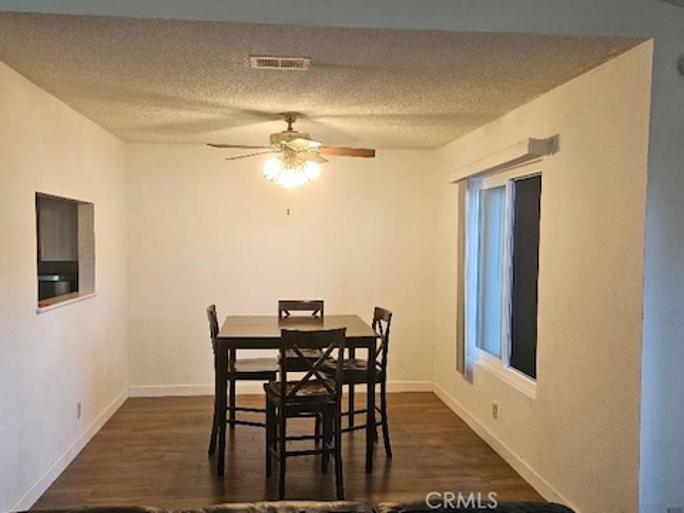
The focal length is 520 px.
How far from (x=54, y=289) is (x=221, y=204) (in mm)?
1705

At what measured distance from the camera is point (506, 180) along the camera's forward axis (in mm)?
3862

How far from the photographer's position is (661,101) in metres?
2.27

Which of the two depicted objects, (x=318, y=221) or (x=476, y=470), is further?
(x=318, y=221)

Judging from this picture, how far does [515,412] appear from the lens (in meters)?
3.51

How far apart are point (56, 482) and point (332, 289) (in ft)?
9.25

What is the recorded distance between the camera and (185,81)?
9.22ft

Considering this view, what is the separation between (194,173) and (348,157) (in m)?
1.51

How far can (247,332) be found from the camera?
11.3ft

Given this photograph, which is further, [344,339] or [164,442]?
[164,442]

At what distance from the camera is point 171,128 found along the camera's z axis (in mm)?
4120

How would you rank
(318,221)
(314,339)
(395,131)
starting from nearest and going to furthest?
(314,339) < (395,131) < (318,221)

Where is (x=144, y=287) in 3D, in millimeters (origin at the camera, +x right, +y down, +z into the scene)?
(-1906, 296, 4920)

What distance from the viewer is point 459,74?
2.72 meters

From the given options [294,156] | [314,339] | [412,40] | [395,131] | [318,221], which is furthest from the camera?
[318,221]

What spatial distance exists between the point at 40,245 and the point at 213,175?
162cm

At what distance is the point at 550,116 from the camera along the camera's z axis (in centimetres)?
303

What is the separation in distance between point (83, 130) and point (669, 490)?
4.08 m

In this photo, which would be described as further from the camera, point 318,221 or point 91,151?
point 318,221

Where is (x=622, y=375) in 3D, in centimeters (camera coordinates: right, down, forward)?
(129, 55, 242)

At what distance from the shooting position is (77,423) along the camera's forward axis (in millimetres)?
3615

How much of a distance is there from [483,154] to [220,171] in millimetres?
2472

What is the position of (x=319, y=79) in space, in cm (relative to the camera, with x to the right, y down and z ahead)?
(-12, -96, 279)
